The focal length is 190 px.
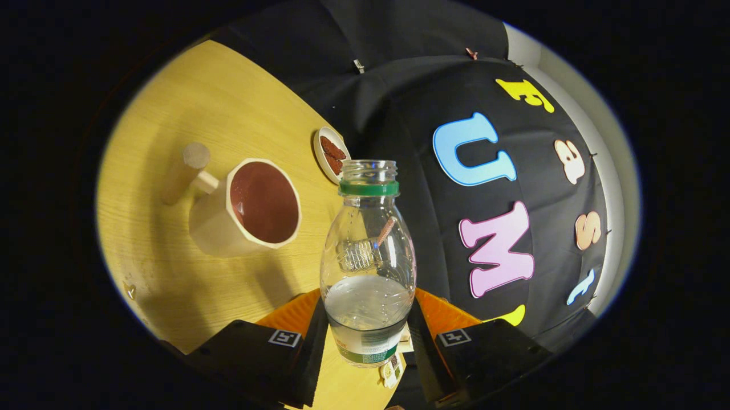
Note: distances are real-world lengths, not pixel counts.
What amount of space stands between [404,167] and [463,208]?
0.284 metres

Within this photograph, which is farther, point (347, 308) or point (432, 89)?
point (432, 89)

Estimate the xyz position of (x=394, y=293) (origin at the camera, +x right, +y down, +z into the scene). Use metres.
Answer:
(0.013, 0.051, 0.094)

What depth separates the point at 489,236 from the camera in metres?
0.575

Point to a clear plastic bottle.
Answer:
(368, 267)

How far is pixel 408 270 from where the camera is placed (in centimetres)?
9.8

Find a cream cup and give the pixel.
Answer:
(251, 207)

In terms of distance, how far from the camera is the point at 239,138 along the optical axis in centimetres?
27.8

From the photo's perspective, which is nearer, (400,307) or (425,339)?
(425,339)

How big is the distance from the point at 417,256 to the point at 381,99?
0.822m

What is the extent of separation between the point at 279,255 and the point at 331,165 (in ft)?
1.250

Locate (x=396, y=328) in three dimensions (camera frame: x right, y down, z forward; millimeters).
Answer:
(17, 88, 99)

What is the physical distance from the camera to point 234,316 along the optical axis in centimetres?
16.0

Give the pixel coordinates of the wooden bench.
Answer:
(188, 103)

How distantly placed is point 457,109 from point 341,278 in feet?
2.872

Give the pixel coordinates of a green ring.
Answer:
[369,188]

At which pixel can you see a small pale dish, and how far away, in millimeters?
(331, 155), 592 millimeters

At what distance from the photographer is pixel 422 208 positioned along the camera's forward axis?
654 mm

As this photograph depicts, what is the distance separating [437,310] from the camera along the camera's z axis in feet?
0.318

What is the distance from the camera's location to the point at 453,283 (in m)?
0.599

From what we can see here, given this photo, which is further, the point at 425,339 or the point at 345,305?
the point at 345,305

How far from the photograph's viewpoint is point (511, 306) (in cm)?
51.6
